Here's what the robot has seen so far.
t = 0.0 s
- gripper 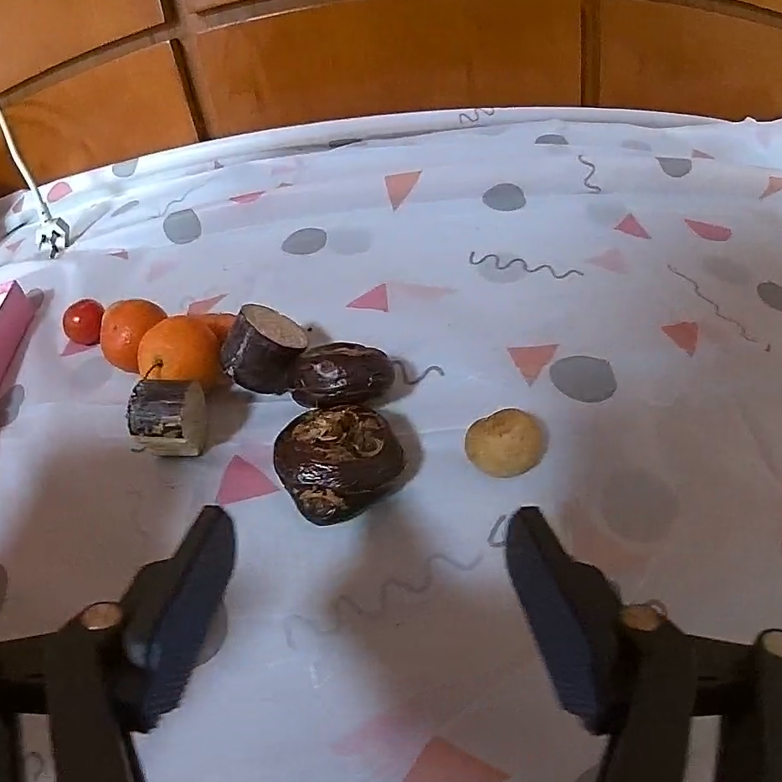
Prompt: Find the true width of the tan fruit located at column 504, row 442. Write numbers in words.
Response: three centimetres

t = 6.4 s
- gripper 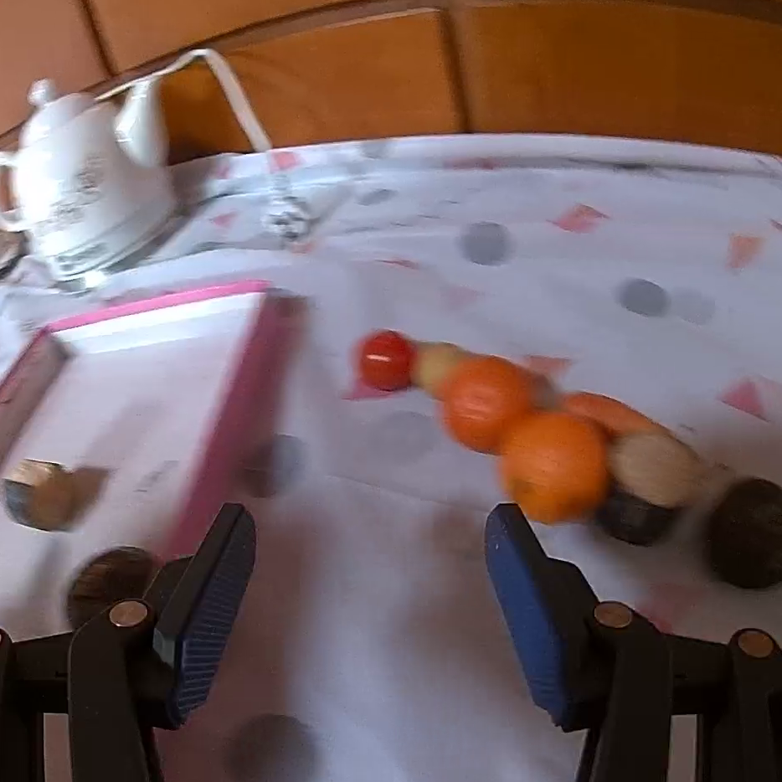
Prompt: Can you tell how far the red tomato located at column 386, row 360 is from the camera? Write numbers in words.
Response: twenty-three centimetres

